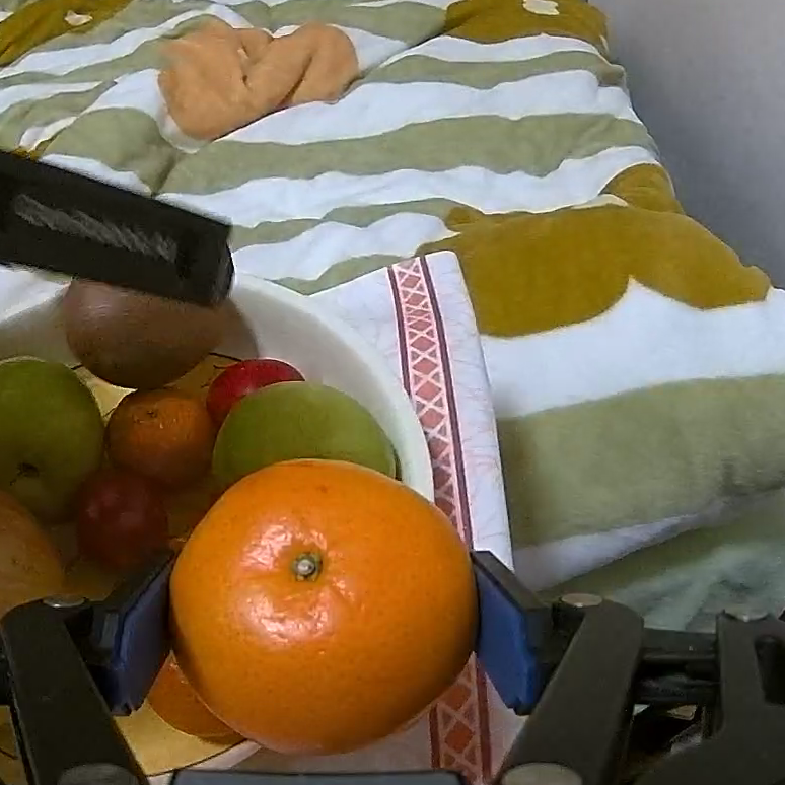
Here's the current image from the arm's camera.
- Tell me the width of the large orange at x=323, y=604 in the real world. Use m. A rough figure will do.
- 0.05 m
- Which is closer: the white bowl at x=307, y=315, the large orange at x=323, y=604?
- the large orange
